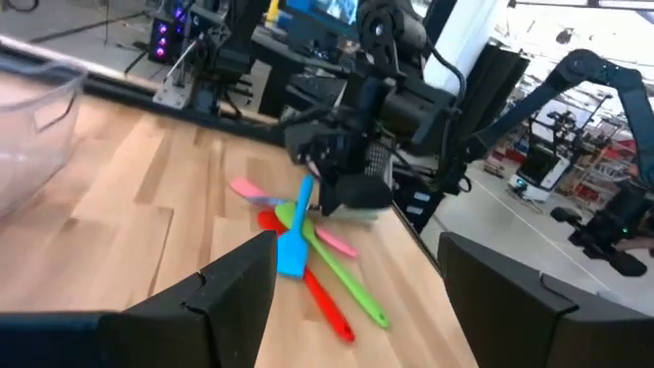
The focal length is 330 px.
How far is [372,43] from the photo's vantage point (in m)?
0.364

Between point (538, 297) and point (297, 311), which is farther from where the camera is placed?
point (297, 311)

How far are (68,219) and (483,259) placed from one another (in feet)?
1.175

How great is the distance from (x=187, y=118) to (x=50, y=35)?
363.1 cm

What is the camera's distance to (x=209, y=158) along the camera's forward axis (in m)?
0.512

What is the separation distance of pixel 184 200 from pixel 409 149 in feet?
0.890

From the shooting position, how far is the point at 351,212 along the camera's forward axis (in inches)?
20.49

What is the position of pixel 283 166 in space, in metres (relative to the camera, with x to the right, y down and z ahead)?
(-0.083, -0.038, 0.596)

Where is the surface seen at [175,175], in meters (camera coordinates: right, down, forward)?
(-0.206, -0.016, 0.439)

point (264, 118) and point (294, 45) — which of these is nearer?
point (264, 118)

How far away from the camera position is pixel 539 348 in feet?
0.208

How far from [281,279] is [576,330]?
1.027 ft

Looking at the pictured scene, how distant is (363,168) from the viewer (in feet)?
1.413

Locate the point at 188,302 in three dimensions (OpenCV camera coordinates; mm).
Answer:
(-26, 21, 61)

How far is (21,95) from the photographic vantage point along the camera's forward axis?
459 mm

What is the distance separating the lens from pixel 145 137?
1.619 feet

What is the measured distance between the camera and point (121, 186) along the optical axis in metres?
0.374

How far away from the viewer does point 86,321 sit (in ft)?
0.116

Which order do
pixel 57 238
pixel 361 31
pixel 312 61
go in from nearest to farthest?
pixel 57 238 → pixel 361 31 → pixel 312 61

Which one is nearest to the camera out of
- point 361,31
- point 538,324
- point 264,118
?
point 538,324

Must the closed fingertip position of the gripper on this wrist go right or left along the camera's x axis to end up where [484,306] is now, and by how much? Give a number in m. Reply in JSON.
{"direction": "right", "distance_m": 0.028}

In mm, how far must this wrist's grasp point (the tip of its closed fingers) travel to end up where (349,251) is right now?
331

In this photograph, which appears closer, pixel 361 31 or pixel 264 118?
pixel 361 31

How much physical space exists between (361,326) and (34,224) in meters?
0.312

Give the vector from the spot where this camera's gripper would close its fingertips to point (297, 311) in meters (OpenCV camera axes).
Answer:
(-0.041, 0.099, 0.206)

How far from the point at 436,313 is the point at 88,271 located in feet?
1.180

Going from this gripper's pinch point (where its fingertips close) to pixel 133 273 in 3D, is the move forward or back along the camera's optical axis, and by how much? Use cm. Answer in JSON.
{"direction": "forward", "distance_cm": 17.2}
